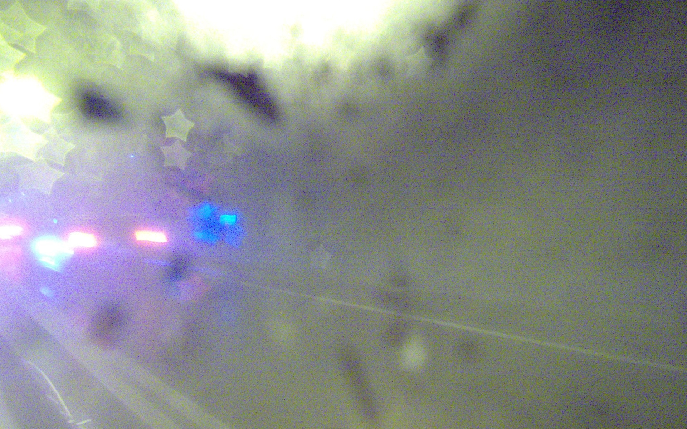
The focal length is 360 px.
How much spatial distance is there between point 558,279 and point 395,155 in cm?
370

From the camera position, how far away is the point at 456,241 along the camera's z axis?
21.8 feet

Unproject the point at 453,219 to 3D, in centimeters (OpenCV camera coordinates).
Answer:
(217, 11, 669)

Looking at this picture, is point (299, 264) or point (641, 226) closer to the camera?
point (641, 226)

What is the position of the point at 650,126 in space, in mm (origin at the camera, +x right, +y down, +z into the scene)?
(4262, -1156, 4874)

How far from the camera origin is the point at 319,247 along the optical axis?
29.1ft

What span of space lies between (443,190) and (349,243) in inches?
99.6

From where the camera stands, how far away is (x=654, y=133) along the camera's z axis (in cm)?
484

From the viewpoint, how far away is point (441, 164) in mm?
6859

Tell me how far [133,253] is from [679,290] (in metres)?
8.76

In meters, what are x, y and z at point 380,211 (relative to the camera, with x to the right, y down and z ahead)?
(0.93, -0.04, 7.77)

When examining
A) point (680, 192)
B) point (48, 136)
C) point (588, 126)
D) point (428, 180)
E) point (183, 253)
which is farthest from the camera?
point (48, 136)

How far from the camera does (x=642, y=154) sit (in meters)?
4.94

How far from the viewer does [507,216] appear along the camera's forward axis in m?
6.07

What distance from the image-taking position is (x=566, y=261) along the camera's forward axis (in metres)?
5.43

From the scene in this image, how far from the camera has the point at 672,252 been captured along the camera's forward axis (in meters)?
4.66

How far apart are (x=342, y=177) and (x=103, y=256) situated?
5.17 meters

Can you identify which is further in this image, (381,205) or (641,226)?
(381,205)

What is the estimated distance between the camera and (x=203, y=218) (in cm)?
1287

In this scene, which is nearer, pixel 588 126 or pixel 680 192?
pixel 680 192

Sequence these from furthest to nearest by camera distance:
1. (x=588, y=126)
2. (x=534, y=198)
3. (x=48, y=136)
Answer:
1. (x=48, y=136)
2. (x=534, y=198)
3. (x=588, y=126)

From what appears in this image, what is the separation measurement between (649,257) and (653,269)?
0.50 feet

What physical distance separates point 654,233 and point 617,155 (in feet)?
3.77
